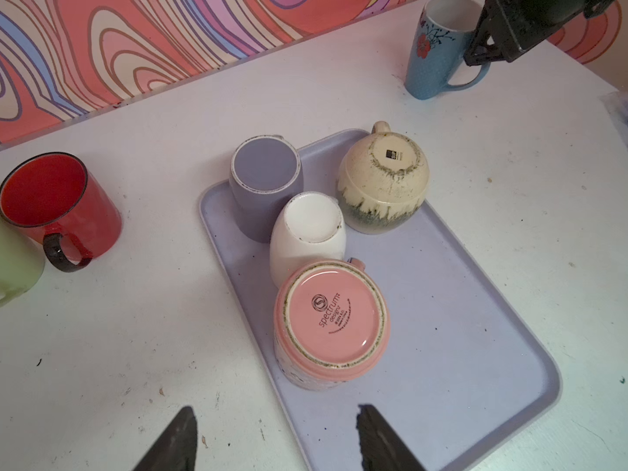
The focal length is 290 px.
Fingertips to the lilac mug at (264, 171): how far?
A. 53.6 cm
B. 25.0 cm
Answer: B
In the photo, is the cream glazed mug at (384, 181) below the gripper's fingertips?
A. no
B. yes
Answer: A
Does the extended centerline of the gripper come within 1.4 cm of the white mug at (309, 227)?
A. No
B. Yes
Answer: A
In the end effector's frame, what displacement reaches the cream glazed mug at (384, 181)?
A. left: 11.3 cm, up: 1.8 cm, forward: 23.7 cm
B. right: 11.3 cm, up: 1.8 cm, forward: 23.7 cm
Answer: B
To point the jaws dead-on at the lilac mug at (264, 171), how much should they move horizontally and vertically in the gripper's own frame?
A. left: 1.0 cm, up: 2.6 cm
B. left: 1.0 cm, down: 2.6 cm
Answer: A
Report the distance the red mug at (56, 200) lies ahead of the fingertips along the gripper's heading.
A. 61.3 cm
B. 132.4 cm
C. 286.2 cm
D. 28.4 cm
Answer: D
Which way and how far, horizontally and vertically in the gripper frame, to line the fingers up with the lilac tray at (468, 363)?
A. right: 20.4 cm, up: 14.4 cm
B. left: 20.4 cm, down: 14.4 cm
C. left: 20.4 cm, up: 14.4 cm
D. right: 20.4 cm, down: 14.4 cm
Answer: D
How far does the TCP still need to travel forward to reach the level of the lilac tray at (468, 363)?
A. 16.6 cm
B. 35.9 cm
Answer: A
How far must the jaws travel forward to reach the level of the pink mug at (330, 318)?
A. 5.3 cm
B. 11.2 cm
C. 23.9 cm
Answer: B
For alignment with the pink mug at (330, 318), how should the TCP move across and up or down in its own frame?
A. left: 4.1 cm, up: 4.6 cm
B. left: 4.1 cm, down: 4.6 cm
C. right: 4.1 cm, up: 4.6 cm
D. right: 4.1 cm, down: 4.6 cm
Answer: D
